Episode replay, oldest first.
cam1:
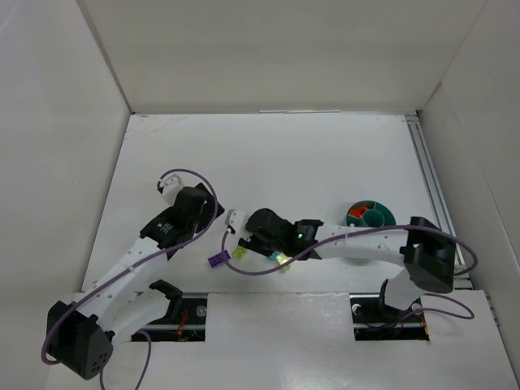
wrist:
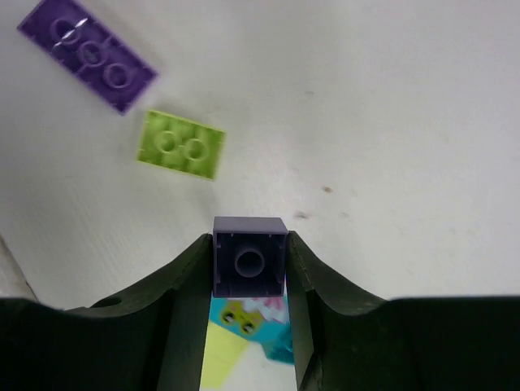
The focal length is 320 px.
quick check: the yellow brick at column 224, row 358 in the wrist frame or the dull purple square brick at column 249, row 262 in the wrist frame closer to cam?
The dull purple square brick
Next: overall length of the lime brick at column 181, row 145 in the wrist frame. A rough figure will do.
2 inches
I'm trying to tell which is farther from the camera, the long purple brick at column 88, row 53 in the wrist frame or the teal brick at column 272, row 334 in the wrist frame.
The teal brick
